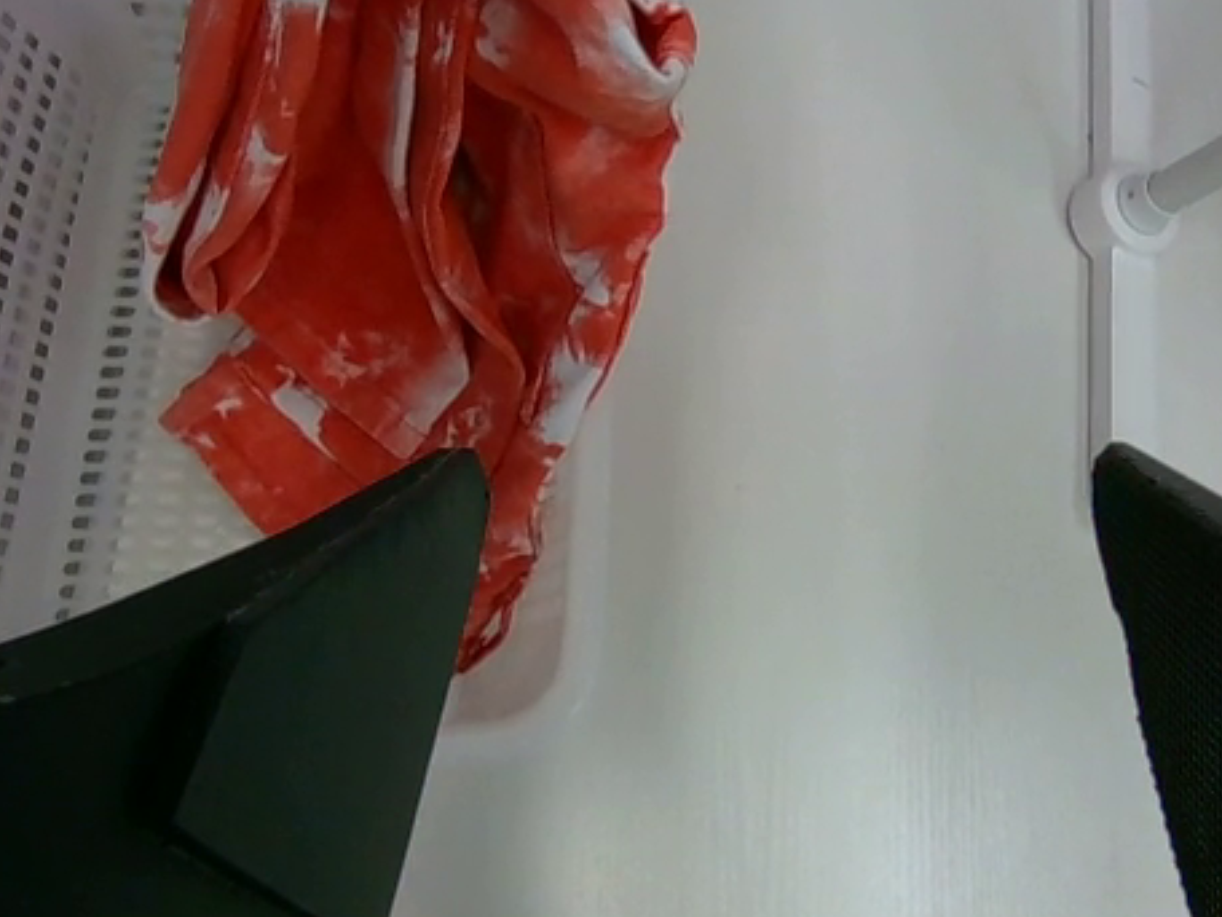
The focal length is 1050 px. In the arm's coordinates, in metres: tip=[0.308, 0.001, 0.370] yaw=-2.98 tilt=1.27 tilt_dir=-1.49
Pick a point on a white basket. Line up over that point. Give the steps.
White basket: pixel (52, 502)
Where the gripper would land: (596, 672)
Offset right in the picture ≈ -0.232 m
Offset up in the picture ≈ 0.061 m
Picture right, in the arm's axes = (cos(yaw), sin(yaw)) = (cos(-2.98), sin(-2.98)) = (-0.987, -0.161)
Picture up, in the arm's axes = (-sin(yaw), cos(yaw)) = (0.161, -0.987)
Move = offset right × picture right + offset up × picture up = -0.232 × (-0.987, -0.161) + 0.061 × (0.161, -0.987) = (0.239, -0.023) m
Goal = tip + move = (0.308, 0.001) + (0.239, -0.023) = (0.547, -0.022) m
Distance to move = √(0.239² + (-0.023)²) = 0.240 m
Lined up before moving (within 0.02 m)? 0.240 ≥ 0.02, so no
